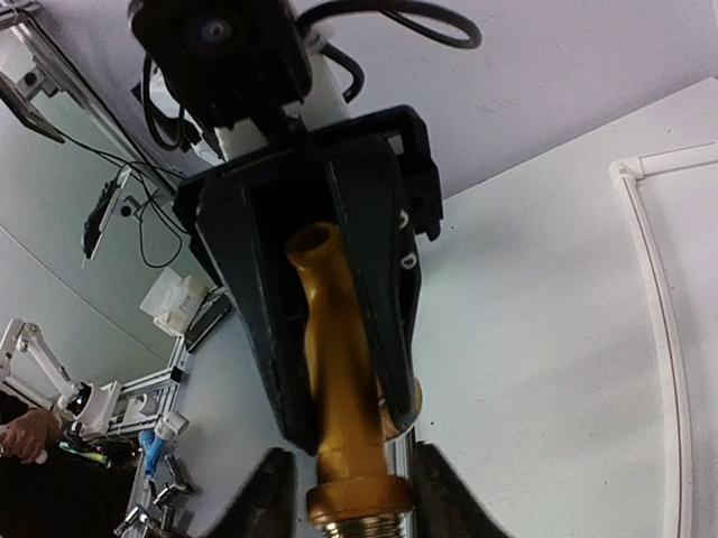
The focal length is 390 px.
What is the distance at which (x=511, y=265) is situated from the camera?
1.592 feet

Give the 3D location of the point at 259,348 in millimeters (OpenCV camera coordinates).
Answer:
(-24, 21, 100)

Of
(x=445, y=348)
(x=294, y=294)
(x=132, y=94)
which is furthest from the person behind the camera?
(x=132, y=94)

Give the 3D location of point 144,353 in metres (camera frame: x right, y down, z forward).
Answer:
(-1.001, 0.407, 1.663)

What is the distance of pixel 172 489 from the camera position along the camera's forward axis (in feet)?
1.671

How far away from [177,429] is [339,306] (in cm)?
64.5

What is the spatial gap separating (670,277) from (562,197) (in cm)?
21.3

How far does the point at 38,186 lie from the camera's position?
1091 mm

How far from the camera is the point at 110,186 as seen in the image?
0.618 metres

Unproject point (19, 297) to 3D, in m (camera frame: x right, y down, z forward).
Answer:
(-1.598, 0.134, 1.387)

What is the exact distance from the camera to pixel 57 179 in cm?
109.3

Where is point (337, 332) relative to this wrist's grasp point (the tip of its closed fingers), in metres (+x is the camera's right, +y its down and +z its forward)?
(-0.006, -0.035, 0.008)

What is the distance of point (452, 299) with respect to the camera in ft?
1.665

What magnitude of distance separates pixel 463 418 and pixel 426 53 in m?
0.508

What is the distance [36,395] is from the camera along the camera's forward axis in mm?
2040

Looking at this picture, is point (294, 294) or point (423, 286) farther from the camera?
point (423, 286)

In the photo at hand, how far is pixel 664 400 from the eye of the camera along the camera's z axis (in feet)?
0.862

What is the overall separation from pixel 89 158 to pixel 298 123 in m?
1.309

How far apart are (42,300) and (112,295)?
0.441 m

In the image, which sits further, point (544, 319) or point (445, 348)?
point (445, 348)

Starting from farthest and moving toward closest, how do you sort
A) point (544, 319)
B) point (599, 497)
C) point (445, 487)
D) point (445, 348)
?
point (445, 348)
point (544, 319)
point (599, 497)
point (445, 487)

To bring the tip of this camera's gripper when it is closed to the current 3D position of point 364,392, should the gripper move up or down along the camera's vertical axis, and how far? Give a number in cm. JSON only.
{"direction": "up", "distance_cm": 2.0}

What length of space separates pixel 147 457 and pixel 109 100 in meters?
0.658

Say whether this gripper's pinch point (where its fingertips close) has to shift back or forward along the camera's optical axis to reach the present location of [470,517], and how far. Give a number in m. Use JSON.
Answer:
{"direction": "back", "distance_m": 0.033}

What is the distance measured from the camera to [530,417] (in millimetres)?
343

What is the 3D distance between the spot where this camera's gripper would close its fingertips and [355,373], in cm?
2.5

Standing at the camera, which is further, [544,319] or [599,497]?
[544,319]
